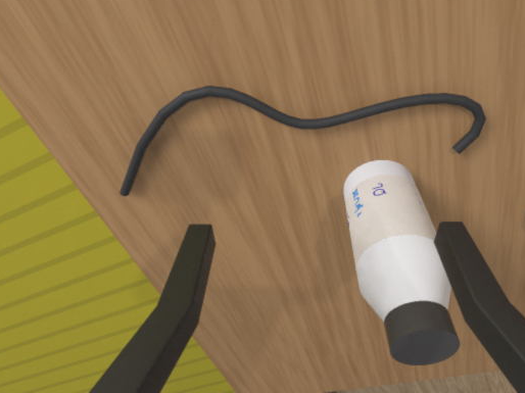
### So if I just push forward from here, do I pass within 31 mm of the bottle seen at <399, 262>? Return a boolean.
False

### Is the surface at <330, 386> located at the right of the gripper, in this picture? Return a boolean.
True

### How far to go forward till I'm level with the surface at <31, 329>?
Around 9.5 cm to go.

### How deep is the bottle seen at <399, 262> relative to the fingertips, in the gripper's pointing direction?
Roughly 2.2 cm.

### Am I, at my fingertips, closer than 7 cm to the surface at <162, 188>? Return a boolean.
False

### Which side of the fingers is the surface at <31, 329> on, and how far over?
About 26.0 cm left.

